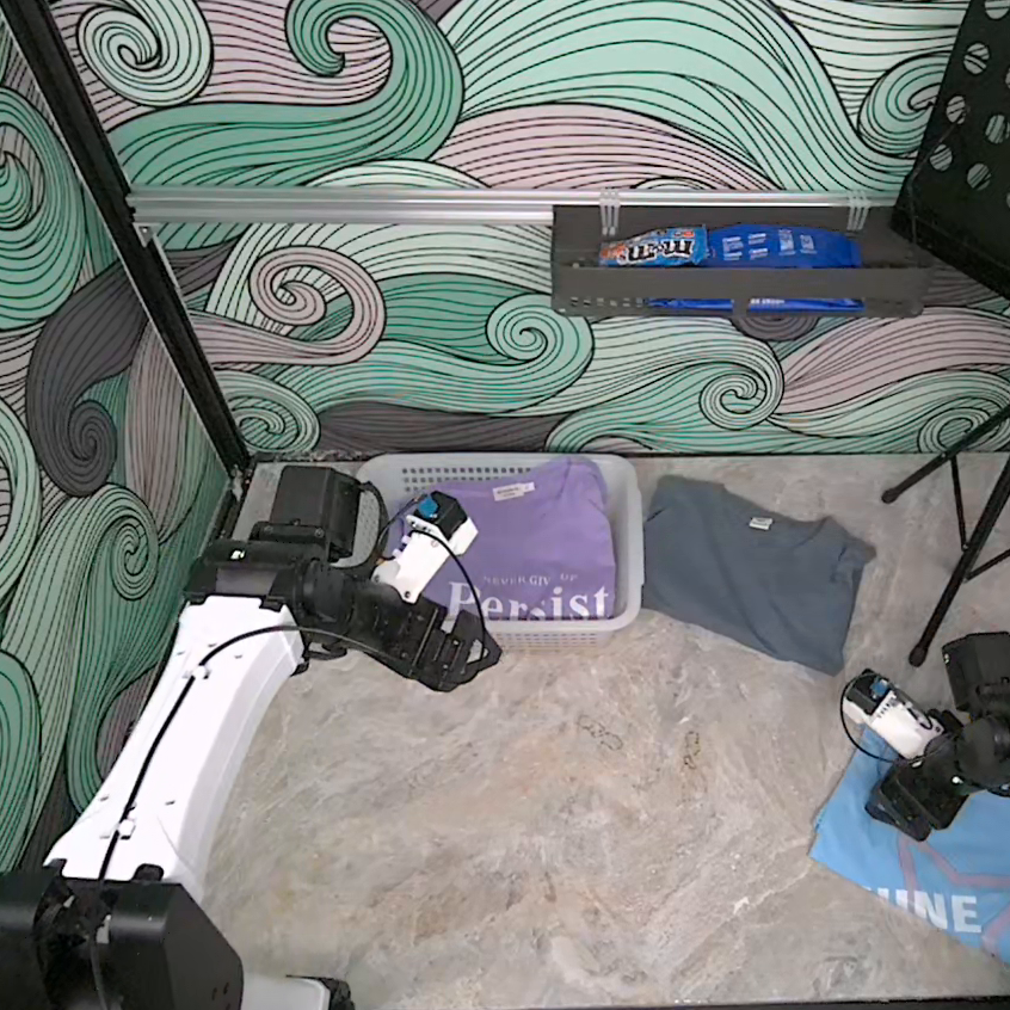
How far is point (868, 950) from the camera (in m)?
0.82
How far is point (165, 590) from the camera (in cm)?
109.4
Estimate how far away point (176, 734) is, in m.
0.47
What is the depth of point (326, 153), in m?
0.95
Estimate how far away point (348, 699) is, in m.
0.98
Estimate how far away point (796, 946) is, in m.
0.82
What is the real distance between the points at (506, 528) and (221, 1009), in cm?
70.4
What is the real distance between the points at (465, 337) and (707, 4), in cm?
48.4
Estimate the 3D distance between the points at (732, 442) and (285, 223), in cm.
65.0
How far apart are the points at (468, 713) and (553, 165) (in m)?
0.62
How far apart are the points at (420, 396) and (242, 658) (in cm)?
75.8
